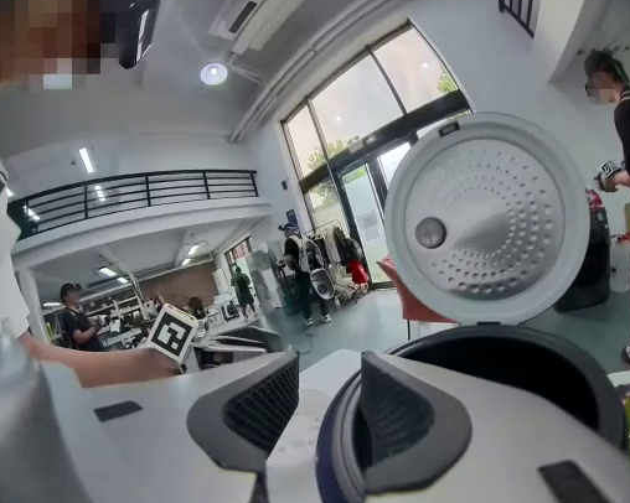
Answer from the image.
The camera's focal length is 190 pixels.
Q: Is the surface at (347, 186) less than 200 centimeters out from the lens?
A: no
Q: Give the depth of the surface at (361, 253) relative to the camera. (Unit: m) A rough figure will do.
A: 3.24 meters
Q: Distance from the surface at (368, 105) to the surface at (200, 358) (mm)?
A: 3881 millimeters
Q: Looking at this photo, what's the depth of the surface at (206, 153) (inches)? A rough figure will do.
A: 158 inches
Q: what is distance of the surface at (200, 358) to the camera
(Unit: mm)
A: 242 millimeters
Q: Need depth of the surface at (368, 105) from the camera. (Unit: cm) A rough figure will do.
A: 276 centimeters
